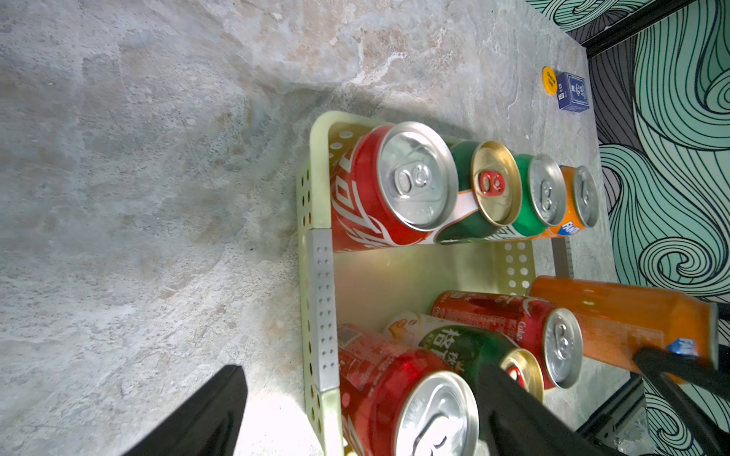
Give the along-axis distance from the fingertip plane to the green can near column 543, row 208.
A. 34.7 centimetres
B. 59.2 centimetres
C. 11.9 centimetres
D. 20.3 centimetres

C.

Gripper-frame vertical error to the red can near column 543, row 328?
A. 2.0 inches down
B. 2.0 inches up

A.

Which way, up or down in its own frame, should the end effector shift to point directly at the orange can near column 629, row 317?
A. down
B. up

A.

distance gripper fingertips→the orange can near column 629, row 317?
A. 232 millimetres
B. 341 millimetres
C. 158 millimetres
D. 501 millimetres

A.

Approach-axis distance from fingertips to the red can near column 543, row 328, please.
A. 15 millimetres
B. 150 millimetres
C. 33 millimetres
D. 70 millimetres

D.

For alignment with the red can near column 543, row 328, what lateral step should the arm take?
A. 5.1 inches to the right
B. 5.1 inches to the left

A.

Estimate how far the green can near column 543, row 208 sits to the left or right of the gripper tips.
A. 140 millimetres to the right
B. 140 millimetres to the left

A.

